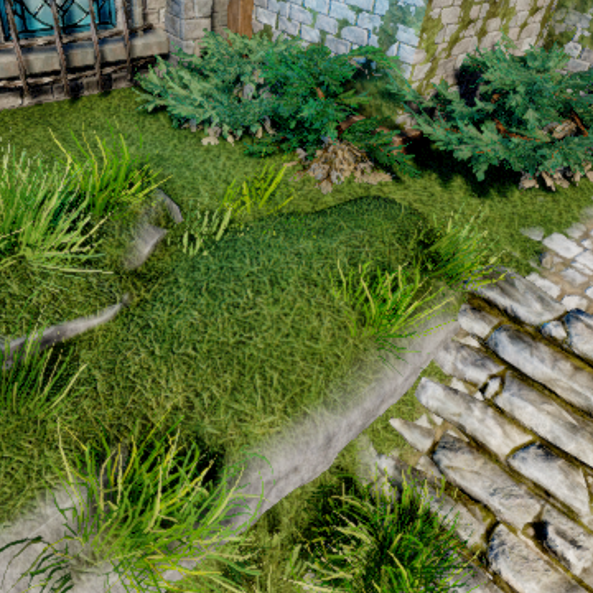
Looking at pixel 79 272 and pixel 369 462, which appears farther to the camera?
pixel 369 462

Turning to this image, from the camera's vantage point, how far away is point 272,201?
17.7ft

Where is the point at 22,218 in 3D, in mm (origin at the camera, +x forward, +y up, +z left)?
(3558, 556, 1902)

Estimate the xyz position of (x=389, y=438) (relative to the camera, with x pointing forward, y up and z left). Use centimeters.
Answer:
(476, -120, -80)

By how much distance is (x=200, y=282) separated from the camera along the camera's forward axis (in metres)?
4.16

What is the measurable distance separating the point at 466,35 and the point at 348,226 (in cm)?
290

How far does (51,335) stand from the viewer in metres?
3.46

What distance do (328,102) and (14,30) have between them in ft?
10.9

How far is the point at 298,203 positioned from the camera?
18.0 feet

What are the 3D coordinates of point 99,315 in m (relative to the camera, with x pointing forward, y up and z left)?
(3.66, -0.11, 1.37)

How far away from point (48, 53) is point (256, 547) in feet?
17.7

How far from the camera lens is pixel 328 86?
5651 millimetres

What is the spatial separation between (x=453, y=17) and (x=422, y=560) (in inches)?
204

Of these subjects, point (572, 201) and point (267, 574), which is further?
point (572, 201)

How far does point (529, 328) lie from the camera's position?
4906 millimetres

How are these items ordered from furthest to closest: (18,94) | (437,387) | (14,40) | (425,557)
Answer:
(18,94) → (14,40) → (437,387) → (425,557)

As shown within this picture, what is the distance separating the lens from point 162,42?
6.34 meters

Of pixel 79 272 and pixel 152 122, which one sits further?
pixel 152 122

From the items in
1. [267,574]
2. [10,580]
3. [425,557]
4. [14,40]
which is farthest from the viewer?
[14,40]

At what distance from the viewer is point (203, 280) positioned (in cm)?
417

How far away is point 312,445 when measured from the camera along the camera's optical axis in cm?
362

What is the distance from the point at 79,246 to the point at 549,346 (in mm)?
4065

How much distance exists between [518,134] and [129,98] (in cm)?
455
